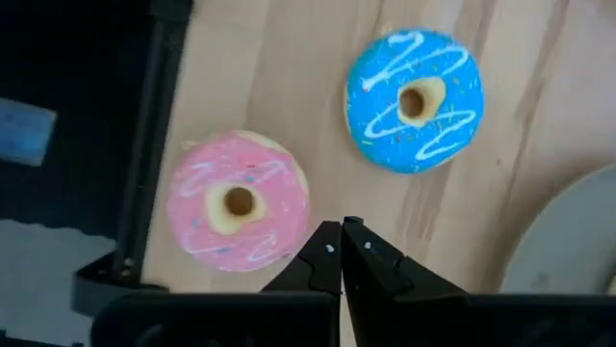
If you cut the photo vertically between the blue-iced donut at pixel [414, 99] and the pink-iced donut at pixel [239, 201], would the pink-iced donut at pixel [239, 201] be on the left-hand piece?
yes

If you stood in front of the camera looking at it, would the blue-iced donut at pixel [414, 99] be on your right?
no

